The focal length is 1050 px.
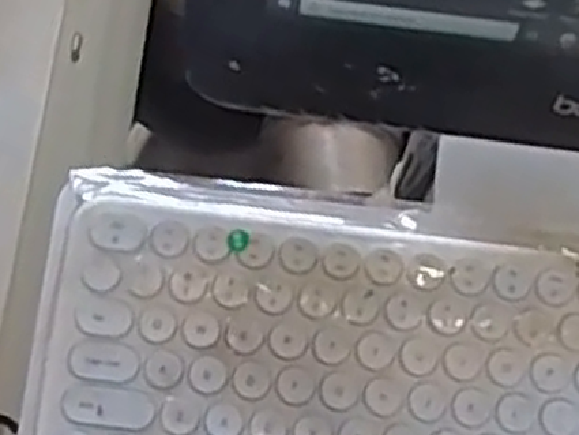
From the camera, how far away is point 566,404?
0.45 metres

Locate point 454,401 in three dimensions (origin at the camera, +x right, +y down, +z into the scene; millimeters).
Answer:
(70, 79, 451)

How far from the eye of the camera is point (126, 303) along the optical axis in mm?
453

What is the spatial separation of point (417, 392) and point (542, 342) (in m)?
0.06

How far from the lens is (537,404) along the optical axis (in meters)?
0.45

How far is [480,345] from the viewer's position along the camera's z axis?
0.46 m

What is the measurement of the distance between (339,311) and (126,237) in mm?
99

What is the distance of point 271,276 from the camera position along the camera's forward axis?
0.46m

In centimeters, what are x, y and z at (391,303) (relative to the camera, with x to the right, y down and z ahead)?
(4.4, 3.8, 46.1)

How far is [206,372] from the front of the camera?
447 mm

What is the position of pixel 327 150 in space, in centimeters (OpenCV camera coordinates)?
(5.5, -9.6, 154.2)

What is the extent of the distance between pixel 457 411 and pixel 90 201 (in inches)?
7.24

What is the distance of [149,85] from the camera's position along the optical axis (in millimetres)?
1634

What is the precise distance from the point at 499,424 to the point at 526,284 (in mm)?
63

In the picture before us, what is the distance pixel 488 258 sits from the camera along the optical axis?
18.50 inches

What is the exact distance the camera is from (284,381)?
17.71 inches
